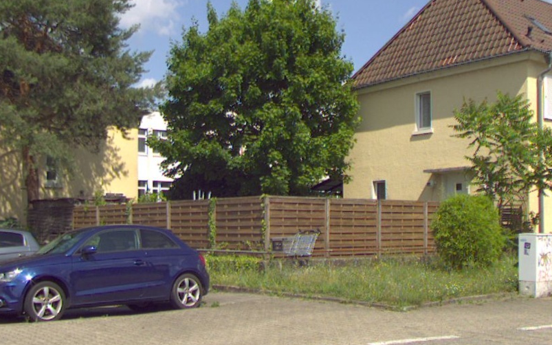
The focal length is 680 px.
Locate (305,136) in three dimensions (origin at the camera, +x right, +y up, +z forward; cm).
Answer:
(95, 118, 2385)

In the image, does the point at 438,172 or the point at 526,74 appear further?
the point at 438,172

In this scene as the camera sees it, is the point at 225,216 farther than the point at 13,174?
No

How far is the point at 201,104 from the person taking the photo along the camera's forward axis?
2507cm

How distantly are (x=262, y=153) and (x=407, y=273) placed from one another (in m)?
11.0

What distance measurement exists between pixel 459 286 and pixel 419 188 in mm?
13846

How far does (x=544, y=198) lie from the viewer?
22.1 m

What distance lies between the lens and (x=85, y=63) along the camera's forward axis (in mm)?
21821

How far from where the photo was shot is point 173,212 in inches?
696

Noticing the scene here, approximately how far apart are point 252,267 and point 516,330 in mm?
6947

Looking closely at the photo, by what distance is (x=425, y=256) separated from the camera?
59.6 feet

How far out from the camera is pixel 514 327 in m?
9.06

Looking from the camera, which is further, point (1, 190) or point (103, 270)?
point (1, 190)

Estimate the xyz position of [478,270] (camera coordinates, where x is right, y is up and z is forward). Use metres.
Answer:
(4.10, -1.96, 14.53)

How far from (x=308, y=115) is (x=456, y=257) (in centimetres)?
1108

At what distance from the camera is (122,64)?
72.9ft

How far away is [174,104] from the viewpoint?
90.7ft

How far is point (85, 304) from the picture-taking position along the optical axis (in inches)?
388

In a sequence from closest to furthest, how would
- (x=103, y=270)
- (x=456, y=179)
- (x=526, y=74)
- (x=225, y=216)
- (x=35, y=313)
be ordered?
(x=35, y=313)
(x=103, y=270)
(x=225, y=216)
(x=526, y=74)
(x=456, y=179)

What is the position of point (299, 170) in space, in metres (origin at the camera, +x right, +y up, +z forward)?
(0.80, 0.05, 25.50)

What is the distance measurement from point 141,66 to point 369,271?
12.8m

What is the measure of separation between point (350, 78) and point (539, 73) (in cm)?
712

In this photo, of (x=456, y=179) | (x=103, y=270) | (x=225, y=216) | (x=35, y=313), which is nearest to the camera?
(x=35, y=313)
